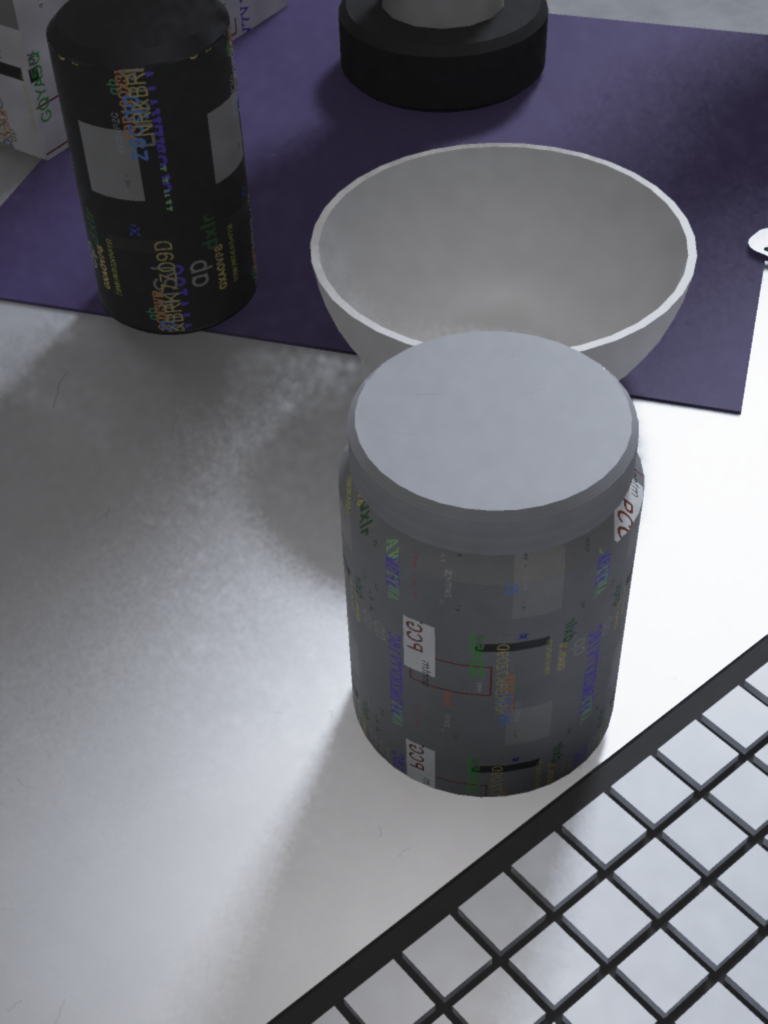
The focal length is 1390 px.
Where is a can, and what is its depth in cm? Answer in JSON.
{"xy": [157, 158], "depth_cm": 50.5}
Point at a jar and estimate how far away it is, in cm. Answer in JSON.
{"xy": [488, 558], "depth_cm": 33.6}
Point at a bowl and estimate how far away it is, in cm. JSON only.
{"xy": [504, 253], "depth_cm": 57.0}
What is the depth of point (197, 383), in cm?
54.5
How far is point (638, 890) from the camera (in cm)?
36.3
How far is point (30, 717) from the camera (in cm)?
43.0
